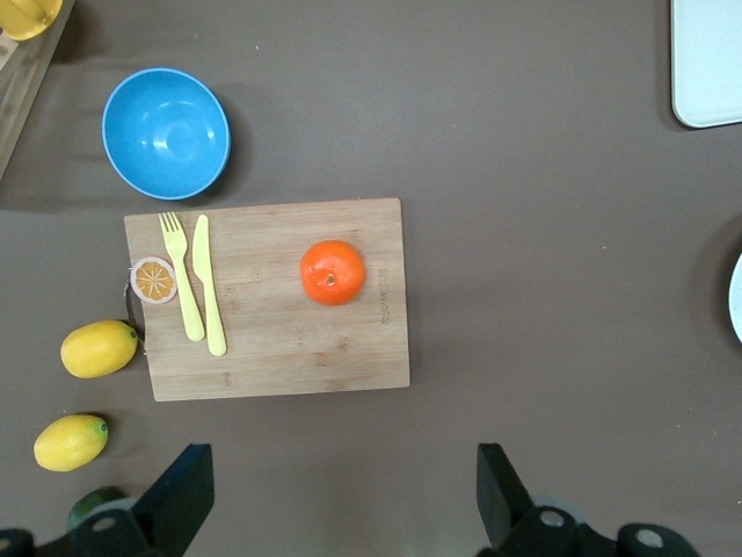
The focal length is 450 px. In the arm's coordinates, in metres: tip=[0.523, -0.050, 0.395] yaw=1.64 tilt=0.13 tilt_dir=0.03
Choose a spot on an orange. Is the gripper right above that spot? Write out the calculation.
Orange: pixel (333, 272)
Spot straight below the gripper: (367, 269)
Gap right in the picture ≈ -0.037 m
Gap up in the picture ≈ 0.003 m
Picture right, in the arm's axes = (cos(yaw), sin(yaw)) = (cos(1.64), sin(1.64)) = (-0.069, 0.998)
Picture up, in the arm's axes = (-sin(yaw), cos(yaw)) = (-0.998, -0.069)
Move = gap right * picture right + gap up * picture up = -0.037 * (-0.069, 0.998) + 0.003 * (-0.998, -0.069) = (0.000, -0.037) m
Goal = tip + move = (0.523, -0.050) + (0.000, -0.037) = (0.523, -0.087) m
Distance to move = sqrt(0.000^2 + (-0.037)^2) = 0.037 m
Lined up (within 0.02 m)? 0.037 >= 0.02, so no
